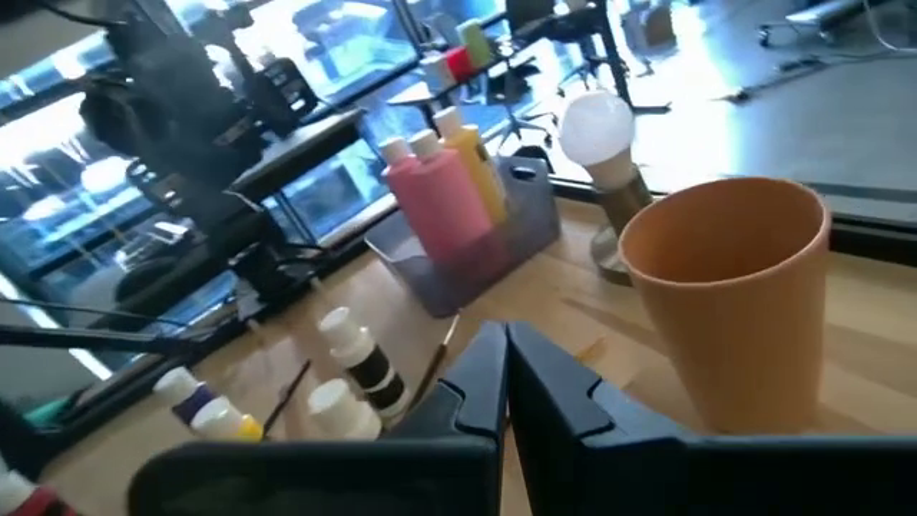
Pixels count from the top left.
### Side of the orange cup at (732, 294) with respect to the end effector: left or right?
right

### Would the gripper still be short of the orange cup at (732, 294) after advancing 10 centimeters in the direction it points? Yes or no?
no

